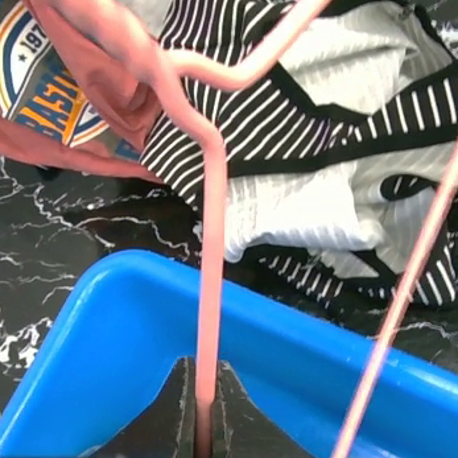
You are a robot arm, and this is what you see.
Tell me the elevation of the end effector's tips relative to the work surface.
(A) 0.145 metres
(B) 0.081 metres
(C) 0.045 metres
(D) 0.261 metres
(D) 0.261 metres
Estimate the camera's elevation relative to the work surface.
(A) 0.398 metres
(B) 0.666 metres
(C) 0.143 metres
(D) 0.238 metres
(A) 0.398 metres
